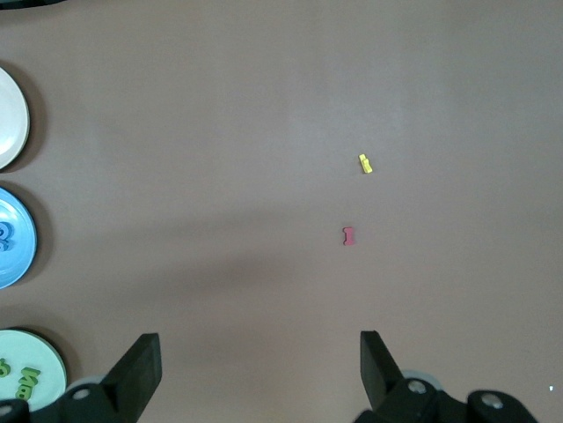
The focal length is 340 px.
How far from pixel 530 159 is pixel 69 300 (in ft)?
2.869

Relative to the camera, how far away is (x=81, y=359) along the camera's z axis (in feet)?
2.127

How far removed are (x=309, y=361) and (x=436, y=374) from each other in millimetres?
244

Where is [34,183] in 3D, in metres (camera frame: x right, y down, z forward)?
(-0.449, -0.053, 0.609)

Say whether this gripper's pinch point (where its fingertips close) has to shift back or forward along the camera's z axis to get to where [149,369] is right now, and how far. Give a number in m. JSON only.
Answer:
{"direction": "back", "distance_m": 0.026}

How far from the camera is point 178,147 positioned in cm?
59.7

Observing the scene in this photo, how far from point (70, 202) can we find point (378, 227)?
55.7 cm

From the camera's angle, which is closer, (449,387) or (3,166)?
(3,166)

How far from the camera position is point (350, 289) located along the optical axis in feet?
2.046

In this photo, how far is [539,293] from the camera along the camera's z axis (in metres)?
0.619

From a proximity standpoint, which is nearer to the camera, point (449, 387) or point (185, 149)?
point (185, 149)

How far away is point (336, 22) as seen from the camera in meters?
0.567

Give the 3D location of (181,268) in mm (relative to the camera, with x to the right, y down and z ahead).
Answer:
(-187, 101, 624)

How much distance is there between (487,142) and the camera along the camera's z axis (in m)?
0.588

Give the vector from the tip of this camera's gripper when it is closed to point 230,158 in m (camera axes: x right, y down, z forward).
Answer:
(-0.083, -0.156, 0.434)

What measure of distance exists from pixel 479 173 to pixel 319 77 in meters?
0.327

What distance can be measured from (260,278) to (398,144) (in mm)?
343

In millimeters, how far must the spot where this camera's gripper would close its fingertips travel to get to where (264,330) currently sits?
499

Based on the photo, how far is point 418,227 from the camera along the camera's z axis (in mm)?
608

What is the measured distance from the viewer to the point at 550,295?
0.619 metres

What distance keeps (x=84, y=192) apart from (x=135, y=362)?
22.80 inches

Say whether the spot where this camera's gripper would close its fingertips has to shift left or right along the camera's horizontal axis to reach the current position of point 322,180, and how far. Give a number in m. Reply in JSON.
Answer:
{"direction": "right", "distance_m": 0.079}

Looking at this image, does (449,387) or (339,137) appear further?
(449,387)

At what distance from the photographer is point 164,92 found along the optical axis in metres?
0.586

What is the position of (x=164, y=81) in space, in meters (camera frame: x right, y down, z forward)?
(-0.204, -0.226, 0.583)
